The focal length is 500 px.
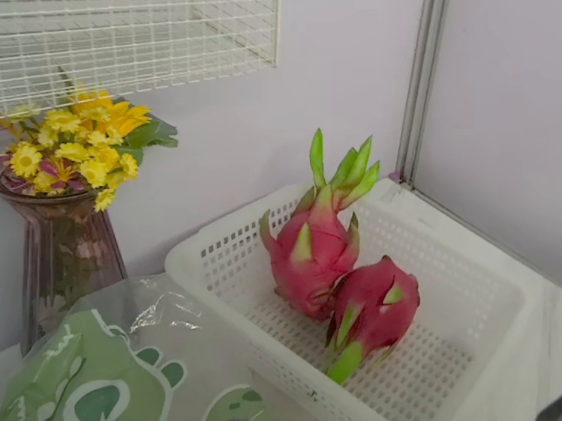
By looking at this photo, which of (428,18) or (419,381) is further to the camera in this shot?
(428,18)

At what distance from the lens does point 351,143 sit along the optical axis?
873 millimetres

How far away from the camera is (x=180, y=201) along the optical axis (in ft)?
2.35

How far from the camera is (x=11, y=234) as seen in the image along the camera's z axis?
24.16 inches

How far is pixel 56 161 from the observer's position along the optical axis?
475 millimetres

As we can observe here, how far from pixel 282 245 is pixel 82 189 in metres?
0.23

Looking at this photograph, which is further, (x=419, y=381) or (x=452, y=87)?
(x=452, y=87)

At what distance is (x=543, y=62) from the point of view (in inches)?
27.22

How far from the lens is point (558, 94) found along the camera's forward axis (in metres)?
0.69

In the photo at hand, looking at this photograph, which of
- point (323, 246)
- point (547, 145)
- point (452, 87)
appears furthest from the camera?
point (452, 87)

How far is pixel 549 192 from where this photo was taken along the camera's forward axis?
0.75 m

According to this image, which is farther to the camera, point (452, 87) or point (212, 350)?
point (452, 87)

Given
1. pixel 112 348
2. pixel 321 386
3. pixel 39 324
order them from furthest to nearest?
pixel 39 324
pixel 112 348
pixel 321 386

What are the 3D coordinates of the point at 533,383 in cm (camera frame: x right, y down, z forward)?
(30.5, 20.2, 57.8)

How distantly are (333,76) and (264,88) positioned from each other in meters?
0.12

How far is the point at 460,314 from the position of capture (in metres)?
0.62

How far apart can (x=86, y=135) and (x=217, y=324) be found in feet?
0.65

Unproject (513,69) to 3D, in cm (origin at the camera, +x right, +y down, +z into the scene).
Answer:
(36.8, -21.4, 73.7)

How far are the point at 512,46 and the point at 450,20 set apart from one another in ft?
0.42

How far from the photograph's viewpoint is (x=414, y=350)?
0.62 metres

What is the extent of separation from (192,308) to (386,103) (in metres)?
0.49

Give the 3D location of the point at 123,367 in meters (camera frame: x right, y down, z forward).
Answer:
(-0.118, 0.118, 0.485)

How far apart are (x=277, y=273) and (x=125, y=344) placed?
18.1cm
